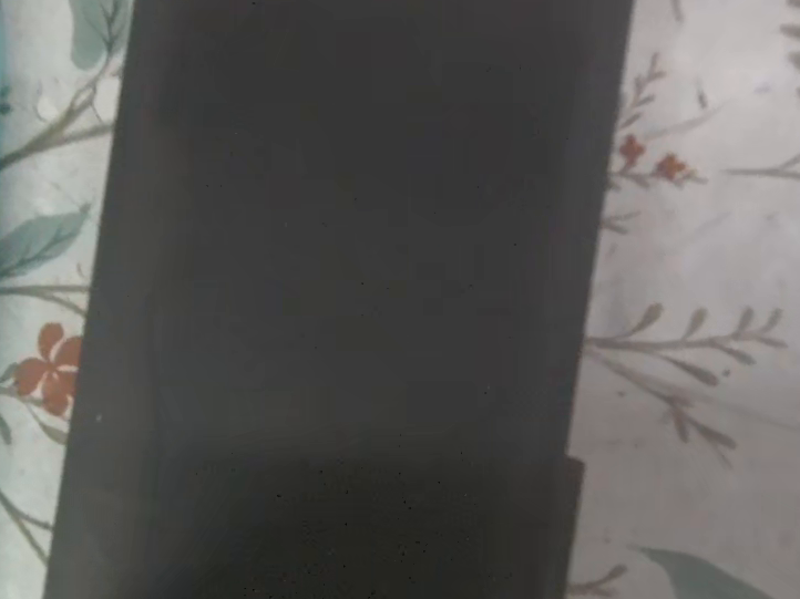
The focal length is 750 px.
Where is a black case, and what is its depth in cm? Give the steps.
Location: (342, 324)
Opposite edges: (85, 378), (566, 450)
Apparent size = √((566 - 85)² + (450 - 378)²) = 486 px
Real size ≈ 7.6 cm
Distance = focal length × real size / apparent size = 750 × 7.6 / 486 = 11.7 cm
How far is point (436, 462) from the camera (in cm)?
11.2
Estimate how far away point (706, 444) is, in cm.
11.8
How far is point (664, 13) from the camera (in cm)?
12.1
